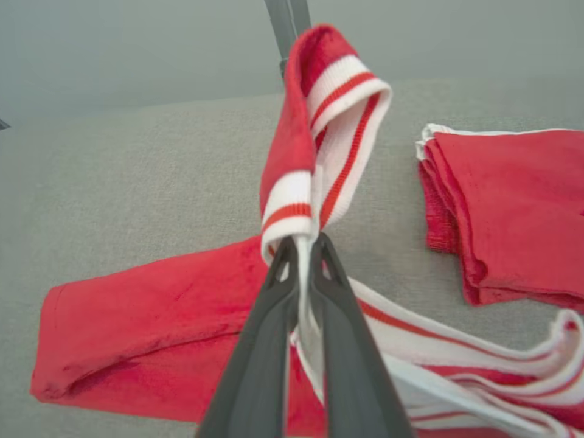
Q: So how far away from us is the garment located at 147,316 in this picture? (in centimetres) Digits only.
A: 26.0
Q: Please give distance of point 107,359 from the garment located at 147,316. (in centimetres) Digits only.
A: 4.3
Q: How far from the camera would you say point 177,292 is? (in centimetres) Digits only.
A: 26.2
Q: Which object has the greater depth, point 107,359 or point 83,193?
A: point 83,193
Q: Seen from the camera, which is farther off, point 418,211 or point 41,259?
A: point 41,259
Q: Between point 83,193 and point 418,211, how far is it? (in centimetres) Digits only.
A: 39.2
